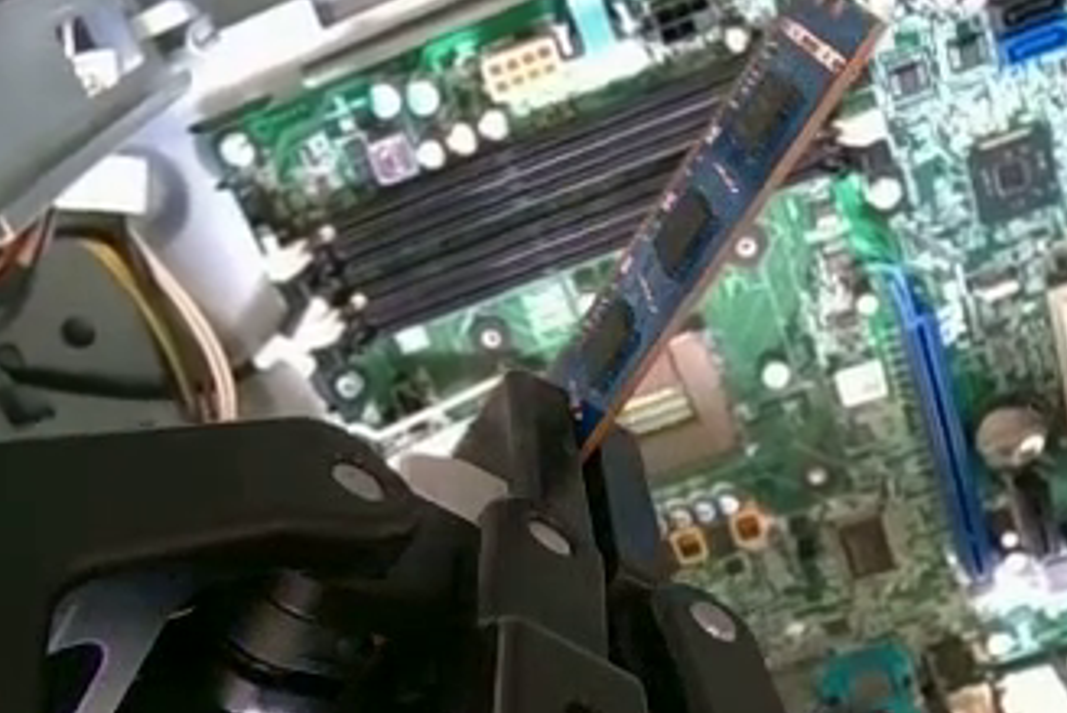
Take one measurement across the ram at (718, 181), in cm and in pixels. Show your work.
True size ≈ 5.5 cm
Edge pixels: (568, 390), (850, 0)
Apparent size = √((850 - 568)² + (390 - 0)²) = 481 px
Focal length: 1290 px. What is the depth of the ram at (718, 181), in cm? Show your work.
Depth = focal length · true size / apparent size = 1290 · 5.5 / 481 = 14.8 cm
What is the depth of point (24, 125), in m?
0.247
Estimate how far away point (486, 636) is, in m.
0.099
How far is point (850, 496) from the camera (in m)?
0.387
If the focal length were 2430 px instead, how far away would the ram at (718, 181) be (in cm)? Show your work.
Depth = focal length · true size / apparent size = 2430 · 5.5 / 481 = 27.8 cm
